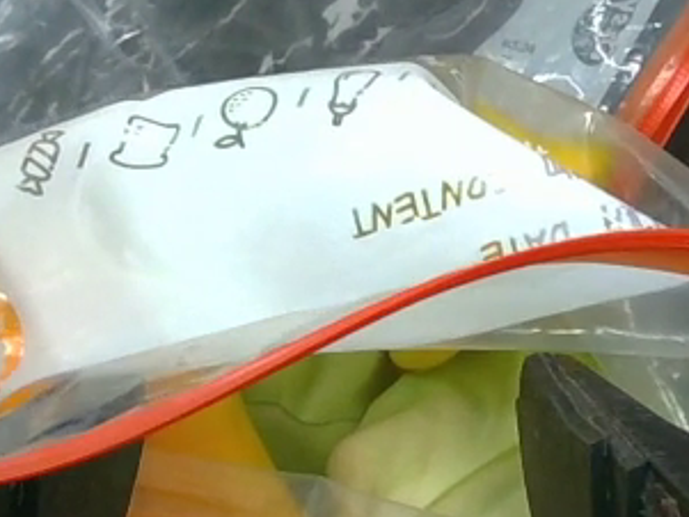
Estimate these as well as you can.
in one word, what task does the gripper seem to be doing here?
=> bagging
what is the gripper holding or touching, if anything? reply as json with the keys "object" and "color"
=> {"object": "soft-looking item", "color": "pale green"}
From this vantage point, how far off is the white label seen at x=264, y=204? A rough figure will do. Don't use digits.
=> one hundred forty-four millimetres
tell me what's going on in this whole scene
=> a clear zip bag with a red-orange seal lies open over a dark, marbled surface, with a white printed panel that appears upside down. pale green and yellow-orange items show near the opening, and dark gripper fingers reach in from the bottom of the view. another clear bag with a red-orange edge is partly visible at the top right.
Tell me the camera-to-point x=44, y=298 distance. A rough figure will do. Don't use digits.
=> one hundred thirty-seven millimetres
